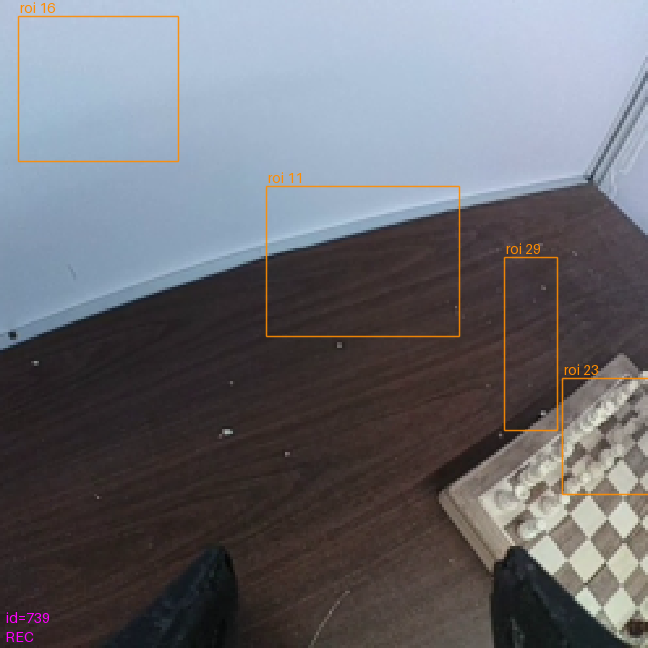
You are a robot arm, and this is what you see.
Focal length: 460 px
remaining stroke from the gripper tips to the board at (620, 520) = 190 millimetres
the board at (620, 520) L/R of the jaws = right
